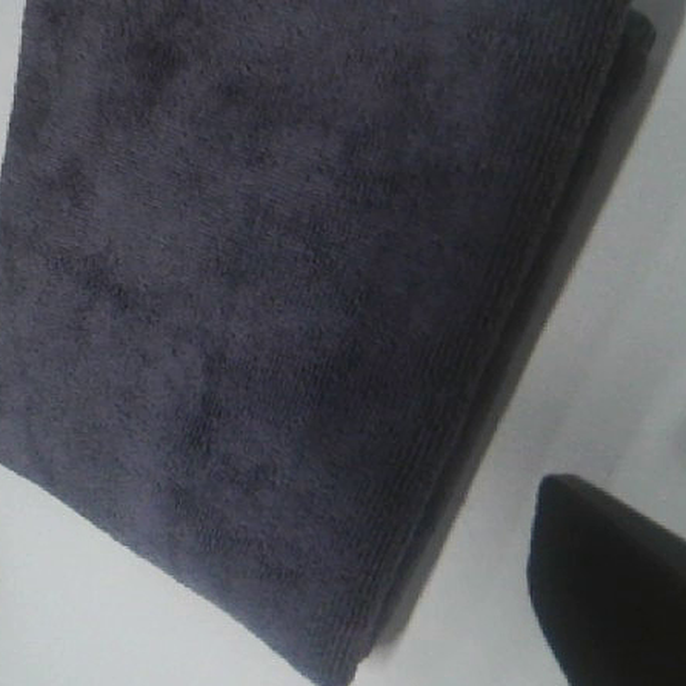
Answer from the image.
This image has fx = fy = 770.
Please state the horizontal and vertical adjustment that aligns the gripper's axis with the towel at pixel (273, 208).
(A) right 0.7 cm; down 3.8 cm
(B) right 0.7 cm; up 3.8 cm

(B) right 0.7 cm; up 3.8 cm

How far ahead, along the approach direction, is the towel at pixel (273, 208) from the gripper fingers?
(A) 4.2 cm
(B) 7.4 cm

(B) 7.4 cm

